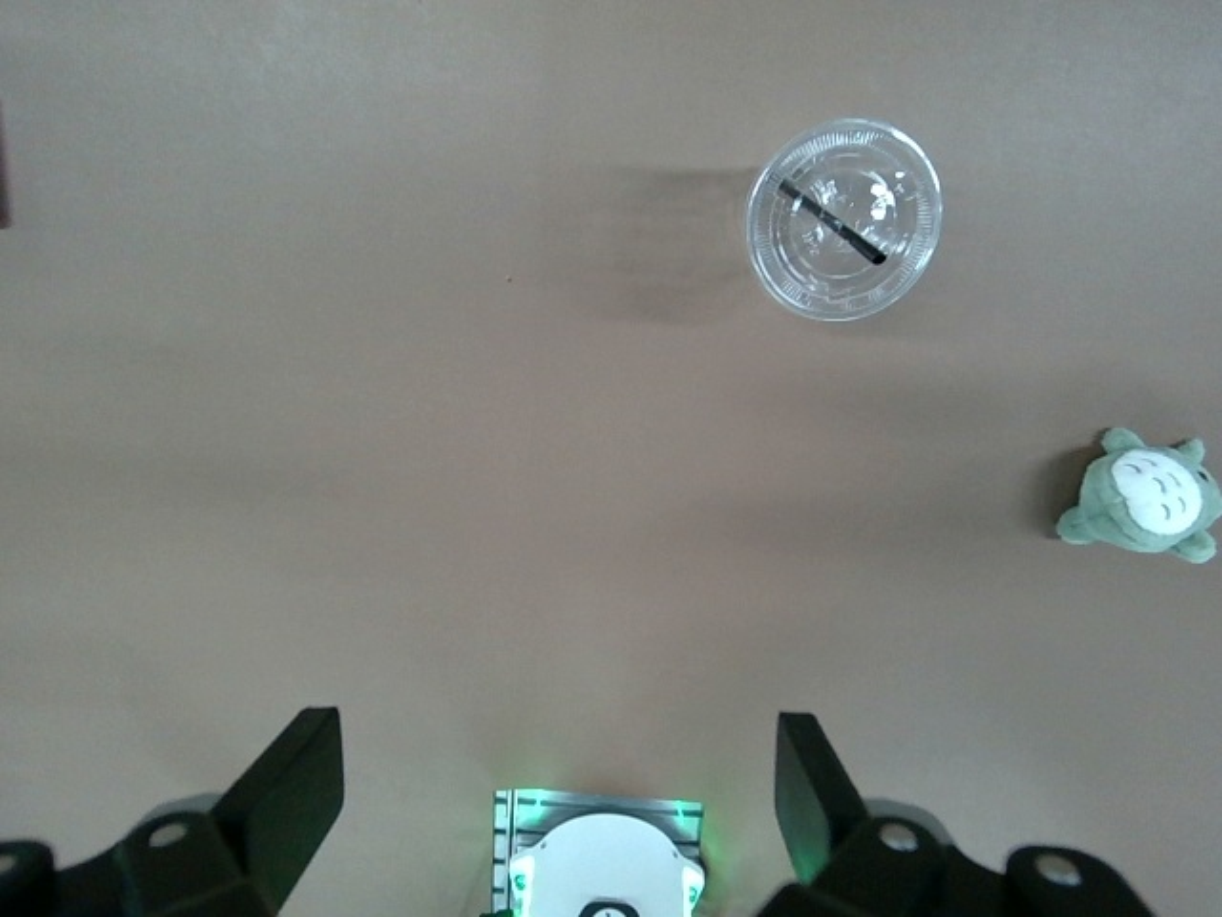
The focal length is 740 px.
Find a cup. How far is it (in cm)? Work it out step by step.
Position in the image: (846, 218)
Edge pixels: (771, 294), (917, 148)
Span in the image = √((917 - 771)² + (294 - 148)²) = 206 px
Real span ≈ 9.8 cm
Depth = focal length × real span / span in the image = 740 × 9.8 / 206 = 35.2 cm
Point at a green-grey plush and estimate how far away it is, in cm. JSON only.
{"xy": [1148, 497], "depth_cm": 50.7}
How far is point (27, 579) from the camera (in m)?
0.611
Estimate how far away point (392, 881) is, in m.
0.732
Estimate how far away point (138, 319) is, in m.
0.534
